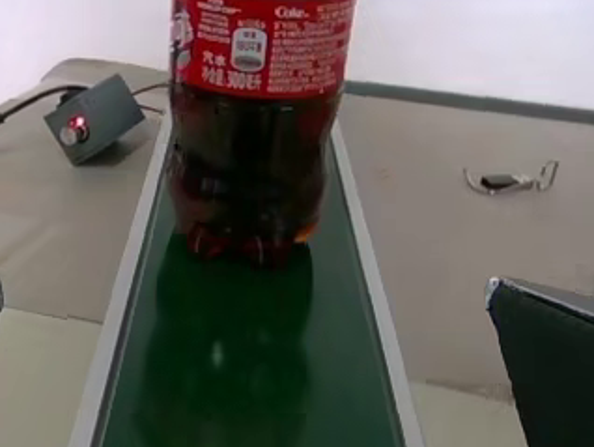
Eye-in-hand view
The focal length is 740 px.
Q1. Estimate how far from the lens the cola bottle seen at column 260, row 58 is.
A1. The cola bottle seen at column 260, row 58 appears at a camera distance of 25.0 centimetres.

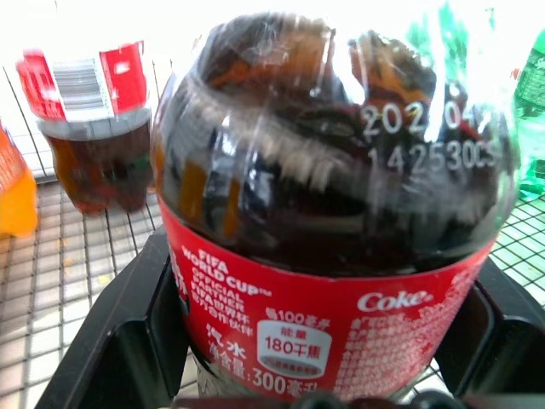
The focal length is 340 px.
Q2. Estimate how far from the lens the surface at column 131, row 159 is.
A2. The surface at column 131, row 159 appears at a camera distance of 21.1 centimetres.

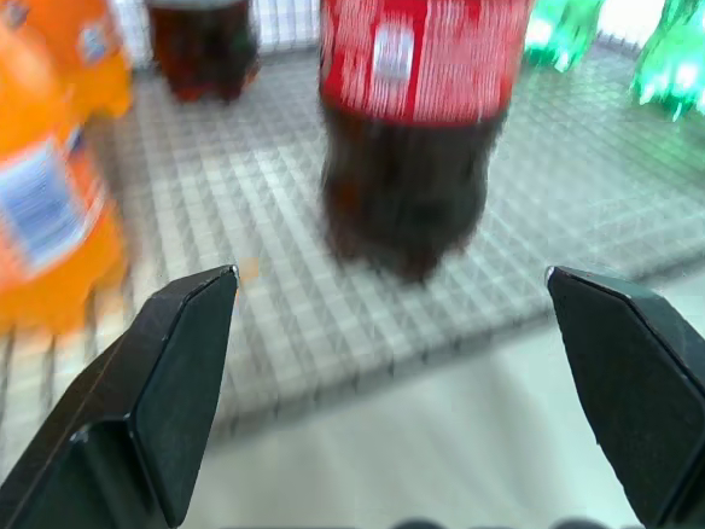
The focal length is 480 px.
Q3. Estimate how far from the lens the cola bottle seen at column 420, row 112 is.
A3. The cola bottle seen at column 420, row 112 appears at a camera distance of 12.5 centimetres.

